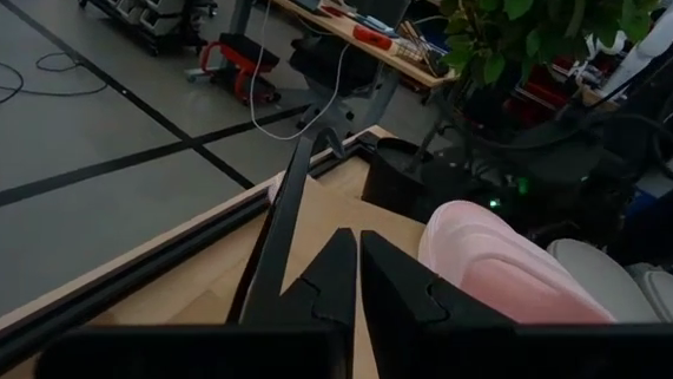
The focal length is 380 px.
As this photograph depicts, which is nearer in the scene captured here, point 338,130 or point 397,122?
point 338,130

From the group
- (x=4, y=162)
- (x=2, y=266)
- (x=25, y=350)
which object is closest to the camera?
(x=25, y=350)

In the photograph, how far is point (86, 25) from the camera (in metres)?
2.688

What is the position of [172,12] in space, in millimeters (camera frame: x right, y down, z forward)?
(-1191, -1284, 2703)

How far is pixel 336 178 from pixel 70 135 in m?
1.695

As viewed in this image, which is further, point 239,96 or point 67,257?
point 239,96

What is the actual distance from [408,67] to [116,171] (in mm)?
1435

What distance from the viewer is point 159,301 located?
0.333m

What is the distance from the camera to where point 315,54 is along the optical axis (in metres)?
2.478

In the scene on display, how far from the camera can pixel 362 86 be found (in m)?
2.577

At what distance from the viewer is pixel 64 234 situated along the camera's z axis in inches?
52.08

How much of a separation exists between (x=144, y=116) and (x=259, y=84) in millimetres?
921

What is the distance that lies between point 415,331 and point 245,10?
298.3 centimetres

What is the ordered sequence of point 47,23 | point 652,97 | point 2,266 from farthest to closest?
point 47,23 > point 2,266 > point 652,97

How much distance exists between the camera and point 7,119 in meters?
1.645

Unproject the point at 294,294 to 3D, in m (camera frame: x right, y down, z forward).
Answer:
(-0.008, 0.019, 0.068)

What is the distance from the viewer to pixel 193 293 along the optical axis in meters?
0.353

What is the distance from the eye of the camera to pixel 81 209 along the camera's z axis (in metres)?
1.436

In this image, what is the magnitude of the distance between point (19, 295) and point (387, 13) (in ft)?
7.926

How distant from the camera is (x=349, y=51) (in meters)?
2.344

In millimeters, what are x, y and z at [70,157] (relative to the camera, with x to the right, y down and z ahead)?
(-1169, -139, 1621)

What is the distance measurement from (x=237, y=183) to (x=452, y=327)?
198.2cm
